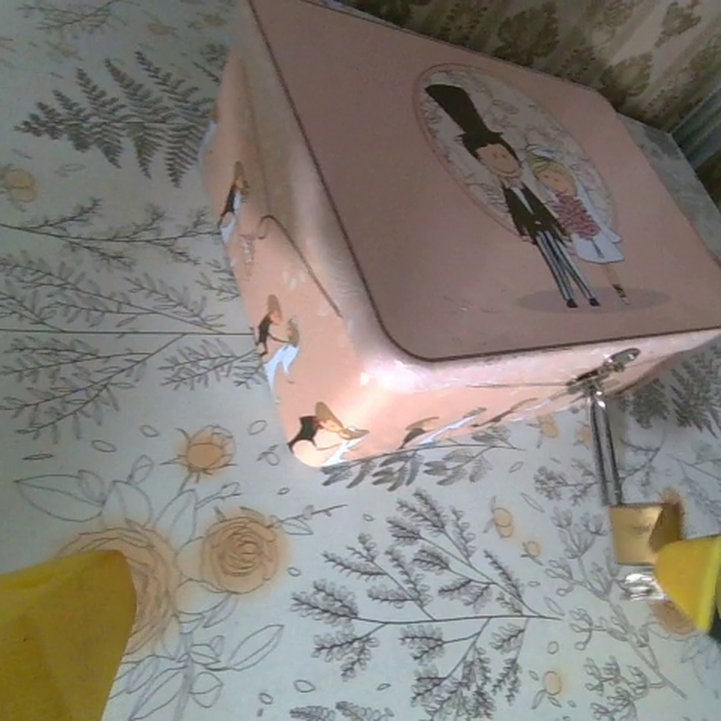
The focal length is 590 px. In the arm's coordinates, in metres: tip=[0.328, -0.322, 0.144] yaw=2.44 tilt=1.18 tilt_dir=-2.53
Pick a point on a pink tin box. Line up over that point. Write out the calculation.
Pink tin box: at (449, 226)
Where the gripper would land: (216, 685)
Offset right in the picture ≈ 0.035 m
Offset up in the picture ≈ 0.140 m
Picture right, in the arm's axes = (cos(yaw), sin(yaw)) = (cos(2.44), sin(2.44)) = (-0.764, 0.645)
Picture up, in the arm's axes = (-sin(yaw), cos(yaw)) = (-0.645, -0.764)
Move = offset right * picture right + offset up * picture up = 0.035 * (-0.764, 0.645) + 0.140 * (-0.645, -0.764) = (-0.117, -0.084) m
New position = tip + move = (0.328, -0.322) + (-0.117, -0.084) = (0.211, -0.406) m
Length of the move = sqrt((-0.117)^2 + (-0.084)^2) = 0.144 m
Lined up already (within 0.02 m)? 0.144 >= 0.02, so no
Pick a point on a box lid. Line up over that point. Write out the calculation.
Box lid: at (496, 196)
Where the gripper would land: (216, 685)
Offset right in the picture ≈ 0.058 m
Offset up in the picture ≈ 0.172 m
Picture right, in the arm's axes = (cos(yaw), sin(yaw)) = (cos(2.44), sin(2.44)) = (-0.764, 0.645)
Picture up, in the arm's axes = (-sin(yaw), cos(yaw)) = (-0.645, -0.764)
Move = offset right * picture right + offset up * picture up = 0.058 * (-0.764, 0.645) + 0.172 * (-0.645, -0.764) = (-0.155, -0.094) m
New position = tip + move = (0.328, -0.322) + (-0.155, -0.094) = (0.173, -0.416) m
Length of the move = sqrt((-0.155)^2 + (-0.094)^2) = 0.181 m
Lined up already (within 0.02 m)? 0.181 >= 0.02, so no
